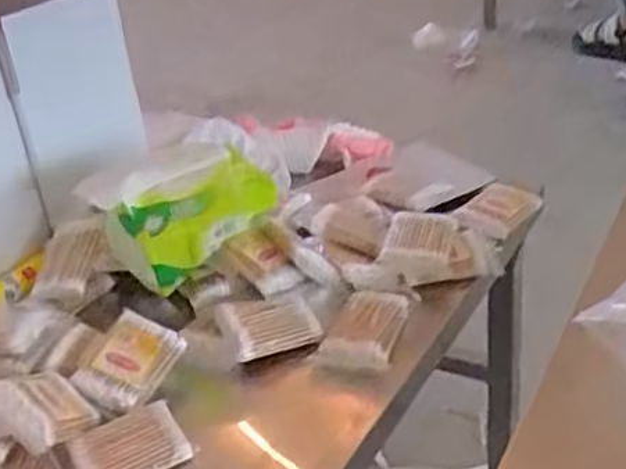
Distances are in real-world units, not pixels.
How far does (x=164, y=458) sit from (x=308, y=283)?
0.225m

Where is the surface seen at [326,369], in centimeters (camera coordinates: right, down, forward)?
(1.1, 10.5, 66.8)

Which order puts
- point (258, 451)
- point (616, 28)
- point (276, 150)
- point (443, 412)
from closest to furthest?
1. point (258, 451)
2. point (276, 150)
3. point (443, 412)
4. point (616, 28)

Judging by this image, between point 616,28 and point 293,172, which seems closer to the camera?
point 293,172

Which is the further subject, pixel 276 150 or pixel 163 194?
pixel 276 150

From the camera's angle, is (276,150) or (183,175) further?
(276,150)

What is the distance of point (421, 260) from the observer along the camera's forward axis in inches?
29.55

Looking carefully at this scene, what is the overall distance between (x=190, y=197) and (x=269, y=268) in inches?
3.51

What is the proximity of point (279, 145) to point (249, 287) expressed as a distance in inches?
11.78

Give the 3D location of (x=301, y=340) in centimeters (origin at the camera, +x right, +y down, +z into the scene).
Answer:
(-0.9, 8.5, 68.9)

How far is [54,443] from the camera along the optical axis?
1.879 feet

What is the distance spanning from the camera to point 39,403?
57.6 centimetres

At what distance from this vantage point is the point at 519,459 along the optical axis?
69.5 centimetres

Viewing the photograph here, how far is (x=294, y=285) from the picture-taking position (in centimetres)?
74.0

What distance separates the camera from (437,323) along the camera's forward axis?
720 mm

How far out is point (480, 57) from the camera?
283.7 cm

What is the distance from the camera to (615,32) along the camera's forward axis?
2.704 meters

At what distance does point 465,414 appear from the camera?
133.3 cm

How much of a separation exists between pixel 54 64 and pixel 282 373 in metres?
0.425

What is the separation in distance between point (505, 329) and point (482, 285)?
8.70 inches

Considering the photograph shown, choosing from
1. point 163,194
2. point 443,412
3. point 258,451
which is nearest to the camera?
point 258,451

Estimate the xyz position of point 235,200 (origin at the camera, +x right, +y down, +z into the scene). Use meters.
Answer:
(-0.066, -0.029, 0.739)

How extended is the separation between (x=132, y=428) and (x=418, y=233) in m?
0.316
